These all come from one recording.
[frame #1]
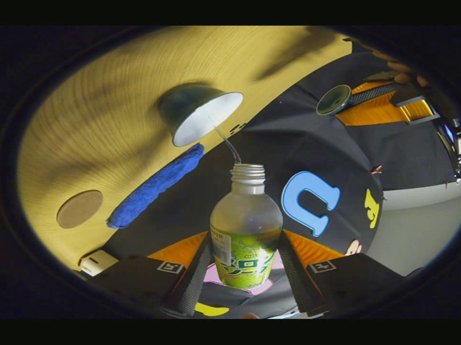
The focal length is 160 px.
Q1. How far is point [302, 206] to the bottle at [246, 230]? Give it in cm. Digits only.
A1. 52.3

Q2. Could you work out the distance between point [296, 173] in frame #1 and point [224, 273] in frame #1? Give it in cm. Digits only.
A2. 53.2

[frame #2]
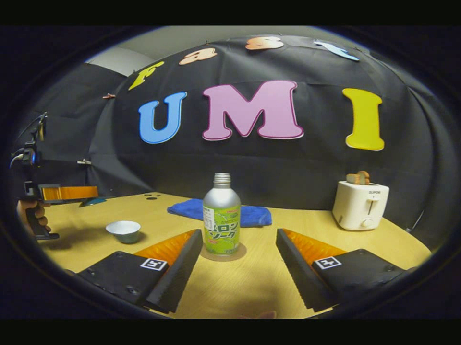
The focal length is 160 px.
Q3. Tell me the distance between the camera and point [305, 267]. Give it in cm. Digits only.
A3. 7.0

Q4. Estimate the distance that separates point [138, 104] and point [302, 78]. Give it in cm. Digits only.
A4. 79.2

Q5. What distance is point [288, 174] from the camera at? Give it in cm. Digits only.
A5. 51.4

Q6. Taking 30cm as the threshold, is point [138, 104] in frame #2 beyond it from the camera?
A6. yep

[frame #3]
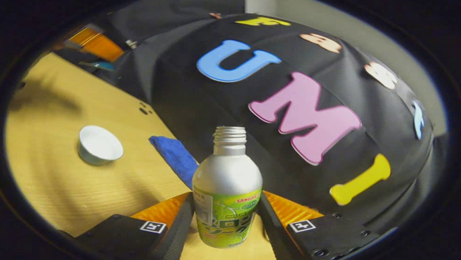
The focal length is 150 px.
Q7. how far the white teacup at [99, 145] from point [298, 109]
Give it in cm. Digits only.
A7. 57.3

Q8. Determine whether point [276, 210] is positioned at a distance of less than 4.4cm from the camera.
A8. nope

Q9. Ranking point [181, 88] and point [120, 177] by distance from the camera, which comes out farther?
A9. point [181, 88]

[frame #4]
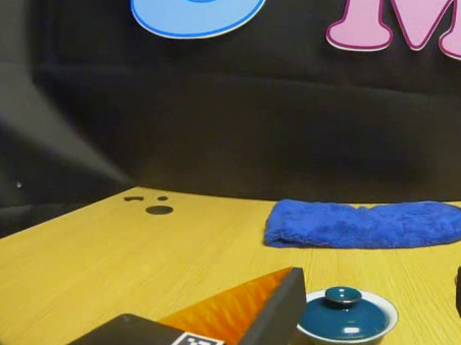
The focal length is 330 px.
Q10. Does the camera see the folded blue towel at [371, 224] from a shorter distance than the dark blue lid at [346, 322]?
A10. nope

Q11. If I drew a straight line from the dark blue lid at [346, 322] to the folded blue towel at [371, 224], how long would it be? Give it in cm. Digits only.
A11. 30.0

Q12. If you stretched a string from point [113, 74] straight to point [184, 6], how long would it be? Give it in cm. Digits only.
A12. 22.1

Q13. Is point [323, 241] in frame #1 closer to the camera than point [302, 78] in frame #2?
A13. nope

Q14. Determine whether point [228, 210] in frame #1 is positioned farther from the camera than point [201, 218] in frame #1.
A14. nope

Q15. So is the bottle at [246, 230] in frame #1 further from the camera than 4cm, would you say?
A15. yep

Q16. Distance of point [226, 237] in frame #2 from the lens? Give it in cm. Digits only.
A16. 25.1

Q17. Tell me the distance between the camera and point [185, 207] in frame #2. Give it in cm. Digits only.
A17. 51.9

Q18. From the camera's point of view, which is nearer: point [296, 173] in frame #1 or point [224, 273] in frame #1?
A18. point [224, 273] in frame #1

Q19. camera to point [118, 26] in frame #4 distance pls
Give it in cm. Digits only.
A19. 61.2

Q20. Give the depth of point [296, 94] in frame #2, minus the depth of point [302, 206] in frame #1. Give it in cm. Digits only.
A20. -10.5

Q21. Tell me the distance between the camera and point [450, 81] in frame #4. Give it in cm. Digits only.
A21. 46.3

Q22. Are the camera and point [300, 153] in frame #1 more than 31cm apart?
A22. yep

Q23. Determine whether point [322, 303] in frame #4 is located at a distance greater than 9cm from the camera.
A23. yep

